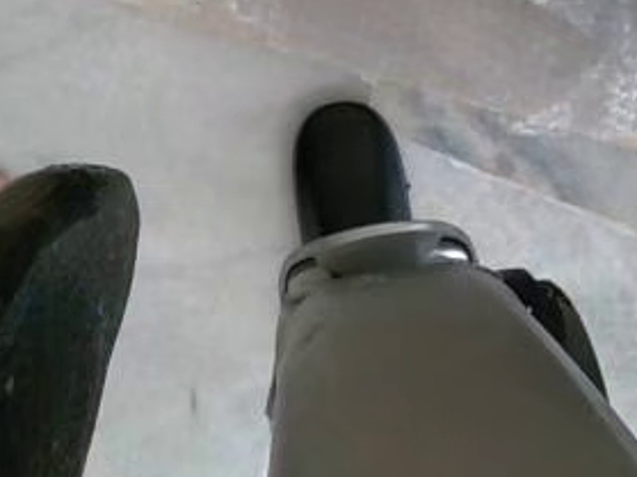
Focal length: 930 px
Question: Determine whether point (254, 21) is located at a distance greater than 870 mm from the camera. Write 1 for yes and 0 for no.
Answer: 0

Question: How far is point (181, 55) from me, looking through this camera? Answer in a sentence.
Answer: The camera is separated from point (181, 55) by 602 mm.

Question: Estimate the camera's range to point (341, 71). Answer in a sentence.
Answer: Seen from the camera, point (341, 71) lies at a depth of 599 mm.

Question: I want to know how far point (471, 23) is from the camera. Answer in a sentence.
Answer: In camera coordinates, point (471, 23) has a depth of 589 mm.

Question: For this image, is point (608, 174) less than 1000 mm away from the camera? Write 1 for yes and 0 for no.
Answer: 1

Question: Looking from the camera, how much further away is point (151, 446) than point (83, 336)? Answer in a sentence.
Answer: In this image, point (151, 446) is behind point (83, 336) by roughly 555 mm.

